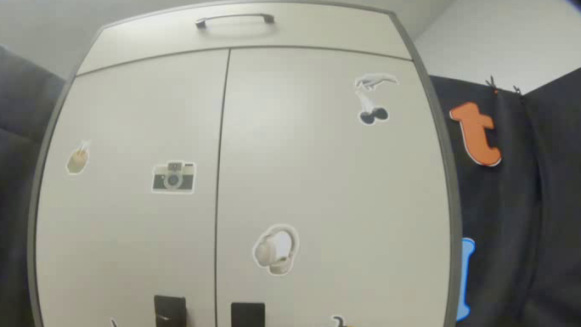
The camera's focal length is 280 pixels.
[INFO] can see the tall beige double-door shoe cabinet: Y.
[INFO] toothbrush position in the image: Not found.
